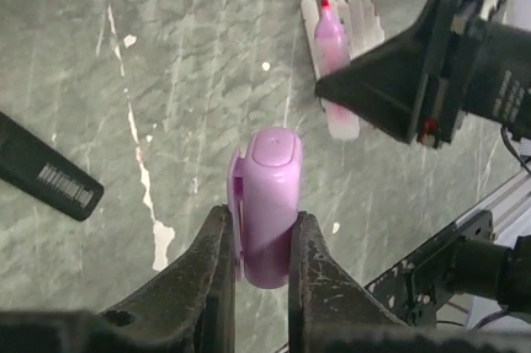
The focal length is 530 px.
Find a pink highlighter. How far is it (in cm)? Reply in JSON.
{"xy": [263, 171], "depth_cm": 12.4}
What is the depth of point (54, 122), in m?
0.289
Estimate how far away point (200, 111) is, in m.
0.358
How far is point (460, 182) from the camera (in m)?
0.643
